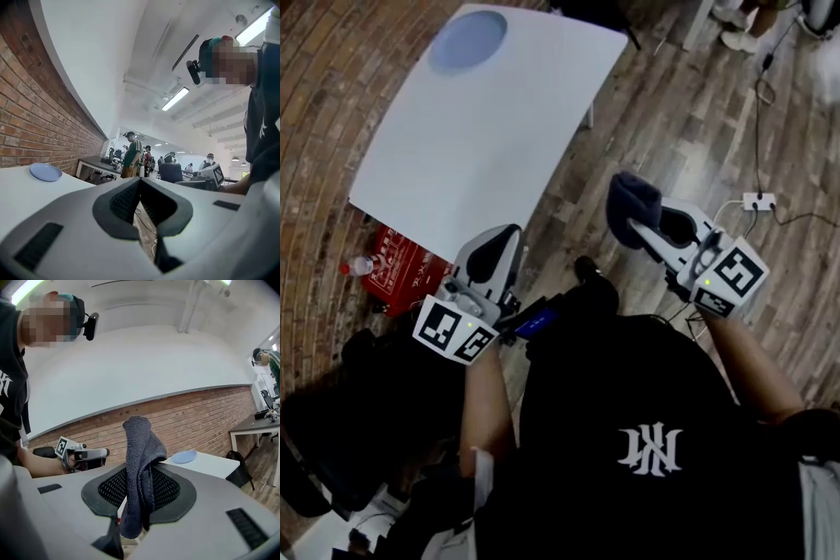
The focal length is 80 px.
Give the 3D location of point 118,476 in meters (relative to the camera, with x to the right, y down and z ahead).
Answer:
(-0.021, 0.056, 0.071)

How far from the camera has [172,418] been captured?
0.938 m

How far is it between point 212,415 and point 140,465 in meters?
1.322

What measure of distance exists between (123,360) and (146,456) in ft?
4.007

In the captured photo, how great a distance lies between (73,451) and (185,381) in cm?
115.1

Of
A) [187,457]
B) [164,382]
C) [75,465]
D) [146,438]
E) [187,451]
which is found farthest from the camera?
[164,382]

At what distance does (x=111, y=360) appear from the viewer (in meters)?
0.956

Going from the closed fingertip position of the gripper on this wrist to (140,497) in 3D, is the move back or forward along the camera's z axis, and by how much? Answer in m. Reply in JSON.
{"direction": "back", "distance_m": 0.031}

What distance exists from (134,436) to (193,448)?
3.444 feet

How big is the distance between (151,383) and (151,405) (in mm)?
258

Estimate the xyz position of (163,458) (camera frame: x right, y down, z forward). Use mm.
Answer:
(29, 48, 96)

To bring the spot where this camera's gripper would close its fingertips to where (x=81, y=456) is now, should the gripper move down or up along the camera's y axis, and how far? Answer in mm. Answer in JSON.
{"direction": "down", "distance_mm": 53}

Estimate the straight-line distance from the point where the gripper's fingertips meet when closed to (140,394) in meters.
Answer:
0.812

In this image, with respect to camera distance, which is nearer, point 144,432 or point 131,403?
point 144,432

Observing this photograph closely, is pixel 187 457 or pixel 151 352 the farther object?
pixel 151 352

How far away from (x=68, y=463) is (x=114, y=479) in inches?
9.38

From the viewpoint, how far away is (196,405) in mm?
968

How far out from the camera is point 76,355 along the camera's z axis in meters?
1.013

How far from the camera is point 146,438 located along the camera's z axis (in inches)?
3.80

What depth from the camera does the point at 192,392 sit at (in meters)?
1.004

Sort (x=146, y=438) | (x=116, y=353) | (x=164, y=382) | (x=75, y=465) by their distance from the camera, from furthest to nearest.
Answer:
(x=116, y=353) > (x=164, y=382) > (x=75, y=465) > (x=146, y=438)

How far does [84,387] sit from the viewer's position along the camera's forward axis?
0.882 m

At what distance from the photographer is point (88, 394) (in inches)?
34.07

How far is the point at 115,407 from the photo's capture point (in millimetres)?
856

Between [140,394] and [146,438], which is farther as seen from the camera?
[140,394]

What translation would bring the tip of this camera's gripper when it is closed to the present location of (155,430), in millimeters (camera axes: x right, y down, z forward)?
(182, 66, 809)

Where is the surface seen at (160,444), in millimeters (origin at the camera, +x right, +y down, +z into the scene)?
(26, 31, 100)
